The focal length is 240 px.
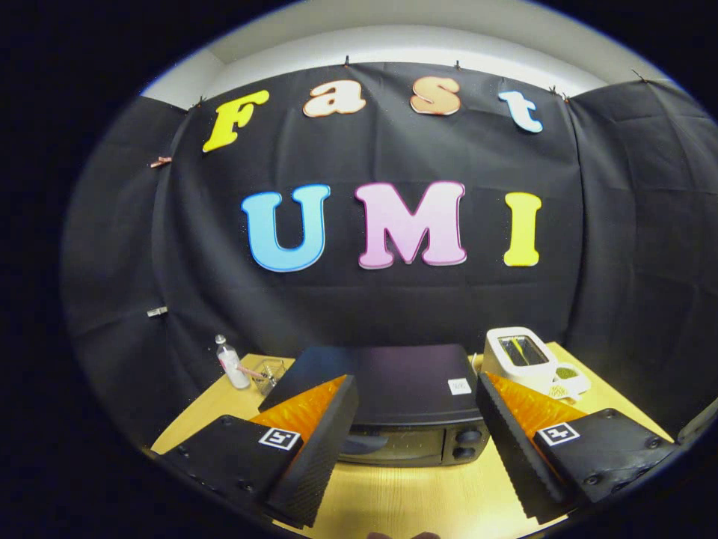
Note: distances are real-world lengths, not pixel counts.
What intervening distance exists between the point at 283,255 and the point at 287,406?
2.544 feet

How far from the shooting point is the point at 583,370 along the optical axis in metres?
0.380

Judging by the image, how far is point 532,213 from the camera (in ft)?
2.484

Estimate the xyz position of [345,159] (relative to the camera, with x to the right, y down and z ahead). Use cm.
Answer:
(-6.8, -44.4, 79.0)

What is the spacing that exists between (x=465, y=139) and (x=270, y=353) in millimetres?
1207

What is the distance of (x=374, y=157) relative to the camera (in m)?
0.783

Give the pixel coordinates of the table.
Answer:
(405, 501)

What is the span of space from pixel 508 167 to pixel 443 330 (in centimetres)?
78.0

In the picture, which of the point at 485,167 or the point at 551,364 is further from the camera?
the point at 485,167

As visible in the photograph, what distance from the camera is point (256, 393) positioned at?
55.5 cm

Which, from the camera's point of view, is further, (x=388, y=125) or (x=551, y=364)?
(x=388, y=125)

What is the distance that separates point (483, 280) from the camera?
798mm

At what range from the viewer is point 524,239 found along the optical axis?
0.772 metres

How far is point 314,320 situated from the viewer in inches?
33.28

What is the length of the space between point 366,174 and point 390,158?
0.360ft

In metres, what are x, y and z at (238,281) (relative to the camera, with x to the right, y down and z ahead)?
(-0.453, 0.046, 0.839)

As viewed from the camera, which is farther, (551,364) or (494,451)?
(551,364)

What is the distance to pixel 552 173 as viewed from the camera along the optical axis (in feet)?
2.408
